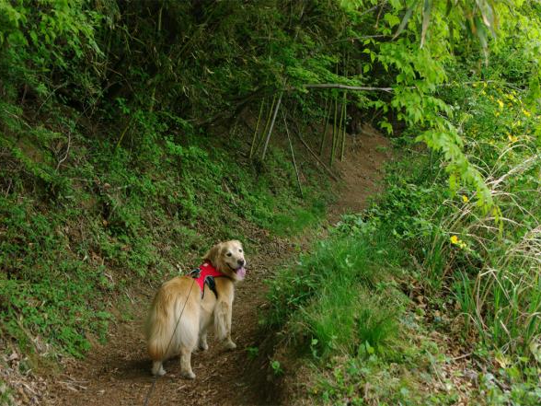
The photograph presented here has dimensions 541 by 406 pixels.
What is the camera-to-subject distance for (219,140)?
11.2m

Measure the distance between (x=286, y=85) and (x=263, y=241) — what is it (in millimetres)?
2779

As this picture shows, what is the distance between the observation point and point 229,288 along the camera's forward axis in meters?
5.24

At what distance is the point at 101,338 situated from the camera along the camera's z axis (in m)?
5.40

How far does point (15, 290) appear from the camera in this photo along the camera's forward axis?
482 centimetres

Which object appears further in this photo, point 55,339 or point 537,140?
point 537,140

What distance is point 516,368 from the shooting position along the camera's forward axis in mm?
4379

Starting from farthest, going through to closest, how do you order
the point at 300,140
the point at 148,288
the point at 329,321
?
the point at 300,140 → the point at 148,288 → the point at 329,321

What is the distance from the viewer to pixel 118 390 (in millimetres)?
4486

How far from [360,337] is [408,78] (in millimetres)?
2732

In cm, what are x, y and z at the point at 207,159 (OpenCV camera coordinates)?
(-119, -82, 989)

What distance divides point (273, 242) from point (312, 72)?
3.00m

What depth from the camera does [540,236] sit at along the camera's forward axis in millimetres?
5499

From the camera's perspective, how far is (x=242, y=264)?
205 inches

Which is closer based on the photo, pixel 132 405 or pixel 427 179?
pixel 132 405

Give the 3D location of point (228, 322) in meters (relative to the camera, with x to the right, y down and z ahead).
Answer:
(-0.41, 1.17, 5.11)

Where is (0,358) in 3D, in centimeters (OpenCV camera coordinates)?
(-211, 121, 411)

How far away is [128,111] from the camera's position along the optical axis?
7723 millimetres

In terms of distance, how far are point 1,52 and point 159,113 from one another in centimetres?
345

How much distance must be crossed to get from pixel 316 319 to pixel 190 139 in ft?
20.3

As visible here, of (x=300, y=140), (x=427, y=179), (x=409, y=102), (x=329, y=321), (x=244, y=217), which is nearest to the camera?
(x=329, y=321)

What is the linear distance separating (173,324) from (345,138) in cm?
1344

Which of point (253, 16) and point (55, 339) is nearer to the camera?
point (55, 339)
